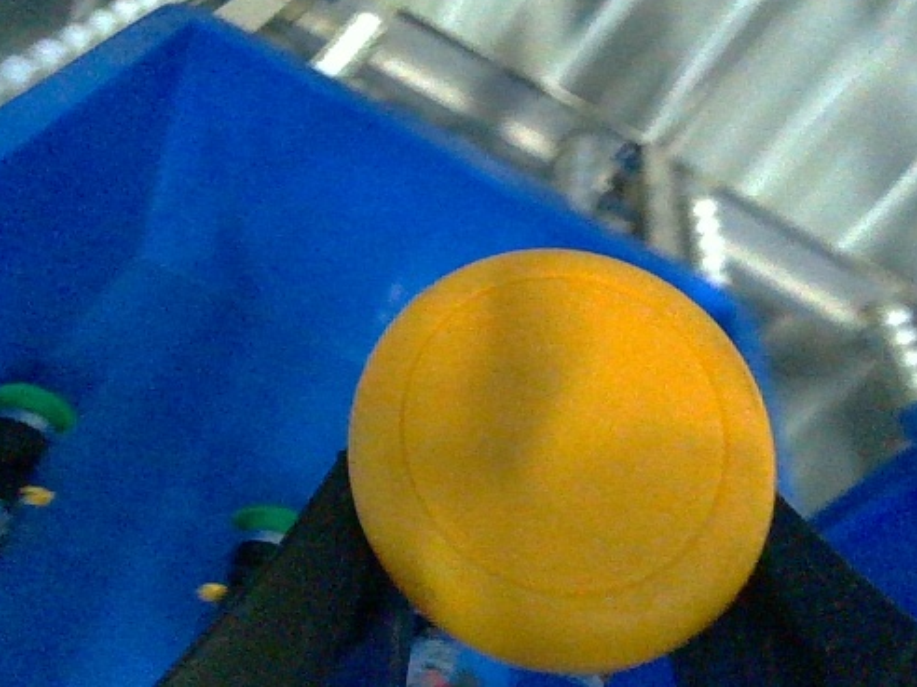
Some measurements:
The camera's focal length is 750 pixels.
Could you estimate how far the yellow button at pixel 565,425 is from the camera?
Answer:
6.8 centimetres from the camera.
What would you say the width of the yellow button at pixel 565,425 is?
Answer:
4.0 centimetres wide.
